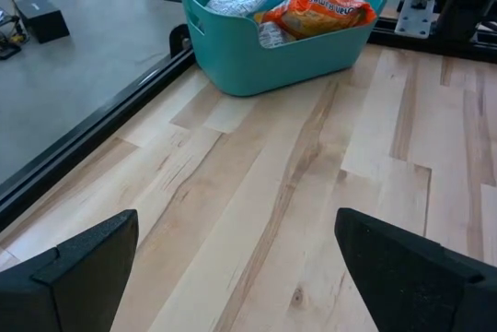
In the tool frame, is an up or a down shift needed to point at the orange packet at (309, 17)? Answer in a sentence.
In the end effector's frame, pointing straight at the orange packet at (309, 17) requires the gripper to move up.
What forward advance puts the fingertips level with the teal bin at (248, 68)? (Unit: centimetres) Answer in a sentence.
In the gripper's forward direction, the gap from the tips to the teal bin at (248, 68) measures 30.6 cm.
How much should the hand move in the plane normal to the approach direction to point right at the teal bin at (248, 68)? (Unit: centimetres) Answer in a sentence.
The sideways and vertical offset from the gripper's axis to the teal bin at (248, 68) is 3.7 cm right and 4.6 cm up.
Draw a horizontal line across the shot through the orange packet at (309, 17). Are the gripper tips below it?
Yes.
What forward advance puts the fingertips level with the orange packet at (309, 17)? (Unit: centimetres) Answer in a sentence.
In the gripper's forward direction, the gap from the tips to the orange packet at (309, 17) measures 32.5 cm.
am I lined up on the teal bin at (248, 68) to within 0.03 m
No.
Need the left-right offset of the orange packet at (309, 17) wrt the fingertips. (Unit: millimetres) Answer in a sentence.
Compared with the fingertips, the orange packet at (309, 17) sits off to the side by 115 mm right.
